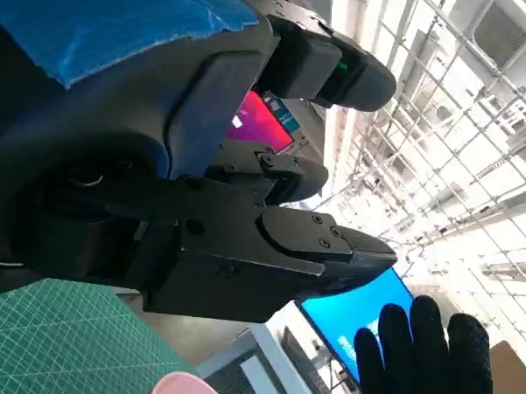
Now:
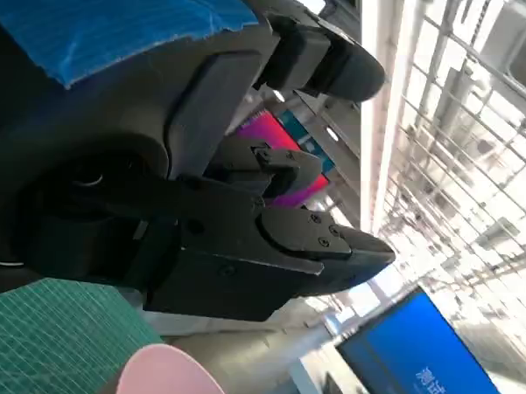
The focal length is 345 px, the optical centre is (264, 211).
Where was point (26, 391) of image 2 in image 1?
out of view
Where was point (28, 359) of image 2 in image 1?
out of view
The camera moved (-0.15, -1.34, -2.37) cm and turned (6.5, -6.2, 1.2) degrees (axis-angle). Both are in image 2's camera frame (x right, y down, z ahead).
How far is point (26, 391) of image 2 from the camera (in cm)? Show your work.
Same point in image 1: out of view, so can't triangulate
Estimated depth: about 27.4 cm
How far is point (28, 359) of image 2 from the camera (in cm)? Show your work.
Same point in image 1: out of view, so can't triangulate
Estimated depth: about 29.3 cm
